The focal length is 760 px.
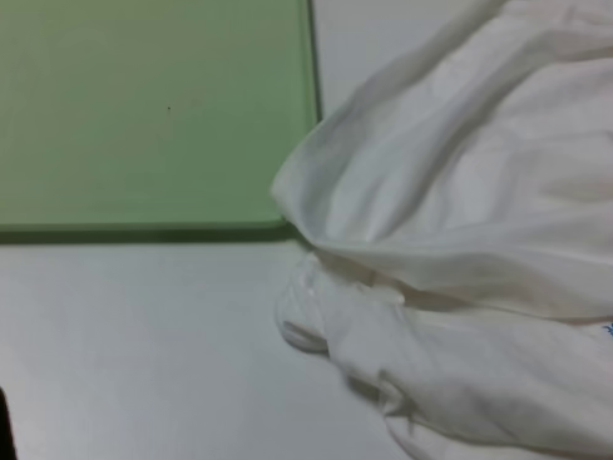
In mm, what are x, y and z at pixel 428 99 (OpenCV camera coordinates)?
(71, -77, 453)

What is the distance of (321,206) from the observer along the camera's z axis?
0.40m

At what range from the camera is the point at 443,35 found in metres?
0.48

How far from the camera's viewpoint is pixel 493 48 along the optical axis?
0.48m

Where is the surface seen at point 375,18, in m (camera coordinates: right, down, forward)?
(0.044, -0.135, 0.492)

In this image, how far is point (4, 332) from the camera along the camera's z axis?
0.36m

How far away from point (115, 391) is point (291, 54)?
0.23 m

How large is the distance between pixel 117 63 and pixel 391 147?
172mm

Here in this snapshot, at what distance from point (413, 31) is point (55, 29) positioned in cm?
22.1

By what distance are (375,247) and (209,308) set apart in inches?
3.45

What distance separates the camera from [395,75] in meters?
0.46

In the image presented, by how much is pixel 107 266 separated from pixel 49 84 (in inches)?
5.01

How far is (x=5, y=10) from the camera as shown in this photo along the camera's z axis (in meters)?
0.47

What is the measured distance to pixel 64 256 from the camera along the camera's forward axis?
385 mm

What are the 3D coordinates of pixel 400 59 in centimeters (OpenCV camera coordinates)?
(5.7, -10.3, 46.6)

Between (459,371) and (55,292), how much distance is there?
198 millimetres

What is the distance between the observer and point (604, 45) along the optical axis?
18.88 inches

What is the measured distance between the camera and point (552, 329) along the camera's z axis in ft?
1.23
